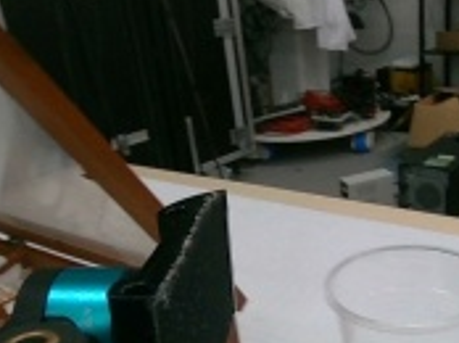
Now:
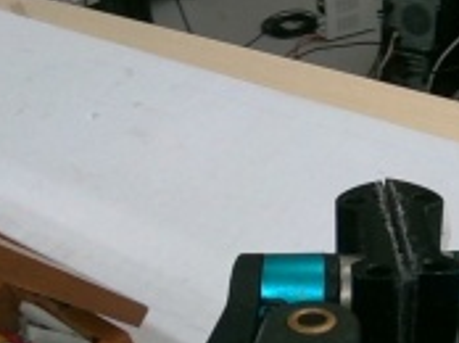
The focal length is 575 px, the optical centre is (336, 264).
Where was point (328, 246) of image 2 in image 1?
[368, 297]
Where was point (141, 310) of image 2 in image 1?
[247, 299]
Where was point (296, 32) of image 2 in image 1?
hidden
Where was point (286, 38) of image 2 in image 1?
hidden
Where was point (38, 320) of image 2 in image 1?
hidden
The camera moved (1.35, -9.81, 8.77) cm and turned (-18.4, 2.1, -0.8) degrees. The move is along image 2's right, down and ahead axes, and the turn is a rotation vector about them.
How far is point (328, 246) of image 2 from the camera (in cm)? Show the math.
Same point in image 1: (368, 297)
Lens distortion: small
Corrected for the turn = (368, 297) rotated by (18.4, -2.1, 0.8) degrees = (348, 109)
Shift in y = 109 - 246 = -137 px
Pixels from centre = 109 - 264 = -155 px
Depth = (focal length * move down - pixels from centre * move ahead) / shift = (575 * (-9.81) - (-155) * 8.77) / (-137) = (-5640.75 - (-1359.35)) / (-137) = -4281.4 / (-137) = 31.3 cm
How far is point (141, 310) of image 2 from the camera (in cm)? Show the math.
Same point in image 1: (247, 299)
Lens distortion: small
Corrected for the turn = (247, 299) rotated by (18.4, -2.1, 0.8) degrees = (223, 109)
Shift in y = 109 - 310 = -201 px
Pixels from centre = 109 - 264 = -155 px
Depth = (focal length * move down - pixels from centre * move ahead) / shift = (575 * (-9.81) - (-155) * 8.77) / (-201) = (-5640.75 - (-1359.35)) / (-201) = -4281.4 / (-201) = 21.3 cm
